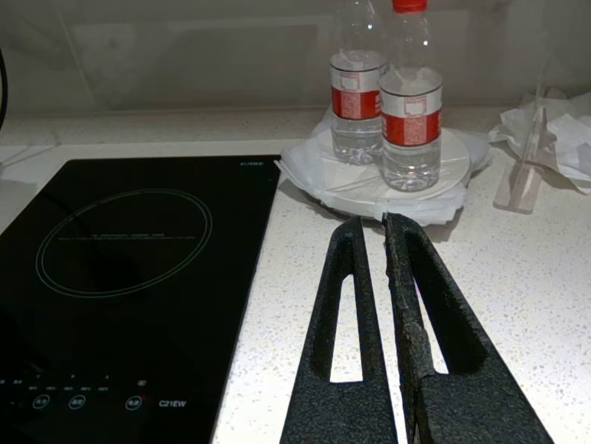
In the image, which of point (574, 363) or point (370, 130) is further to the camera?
point (370, 130)

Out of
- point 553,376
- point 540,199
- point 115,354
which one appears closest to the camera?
point 553,376

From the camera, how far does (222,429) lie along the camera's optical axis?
37.3cm

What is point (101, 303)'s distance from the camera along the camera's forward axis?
490 millimetres

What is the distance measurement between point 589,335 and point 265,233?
33.9 cm

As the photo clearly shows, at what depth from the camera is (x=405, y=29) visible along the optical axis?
45.0cm

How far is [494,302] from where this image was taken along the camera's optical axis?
0.442 meters

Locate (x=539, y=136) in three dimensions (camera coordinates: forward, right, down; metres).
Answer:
(0.565, 0.289, -0.101)

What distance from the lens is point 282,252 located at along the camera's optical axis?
20.83 inches

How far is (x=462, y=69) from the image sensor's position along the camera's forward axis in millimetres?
651

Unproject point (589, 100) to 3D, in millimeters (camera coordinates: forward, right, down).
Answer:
(628, 390, -162)

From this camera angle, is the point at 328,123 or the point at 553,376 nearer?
the point at 553,376

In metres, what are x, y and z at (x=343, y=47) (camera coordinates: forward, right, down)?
(0.548, 0.052, -0.191)

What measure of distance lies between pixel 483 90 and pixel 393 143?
0.237 meters

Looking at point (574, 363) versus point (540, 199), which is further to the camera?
point (540, 199)

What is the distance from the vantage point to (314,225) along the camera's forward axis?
0.560 metres

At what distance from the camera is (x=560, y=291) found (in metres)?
0.443

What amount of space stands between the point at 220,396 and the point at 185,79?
476mm

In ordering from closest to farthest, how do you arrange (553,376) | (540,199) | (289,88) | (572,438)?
(572,438), (553,376), (540,199), (289,88)

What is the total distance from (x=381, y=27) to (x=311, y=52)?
15.4 cm

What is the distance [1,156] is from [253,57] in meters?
0.405

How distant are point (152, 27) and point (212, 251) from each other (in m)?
0.330

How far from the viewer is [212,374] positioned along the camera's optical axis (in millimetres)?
410
